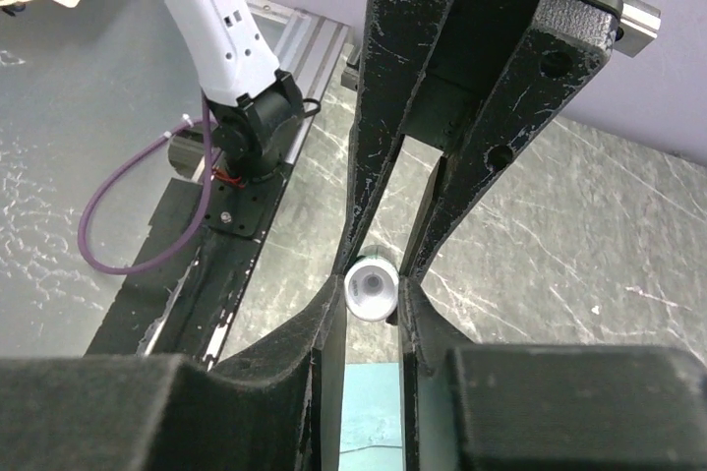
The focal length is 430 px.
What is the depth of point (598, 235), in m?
0.620
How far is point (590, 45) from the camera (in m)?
0.100
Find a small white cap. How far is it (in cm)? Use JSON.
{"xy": [372, 279], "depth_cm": 14.5}
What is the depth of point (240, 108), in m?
0.393
